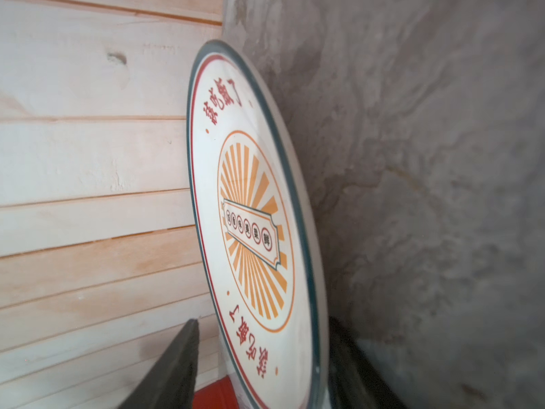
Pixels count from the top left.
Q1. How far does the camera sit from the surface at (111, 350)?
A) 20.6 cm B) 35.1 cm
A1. B)

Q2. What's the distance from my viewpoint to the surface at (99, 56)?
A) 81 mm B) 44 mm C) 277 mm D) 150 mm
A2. D)

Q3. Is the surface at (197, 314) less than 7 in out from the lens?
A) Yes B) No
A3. B)

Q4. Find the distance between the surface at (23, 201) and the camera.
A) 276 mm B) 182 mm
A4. B)

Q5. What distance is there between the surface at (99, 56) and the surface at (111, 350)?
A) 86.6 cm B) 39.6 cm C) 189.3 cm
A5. B)

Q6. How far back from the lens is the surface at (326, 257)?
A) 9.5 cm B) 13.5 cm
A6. A)

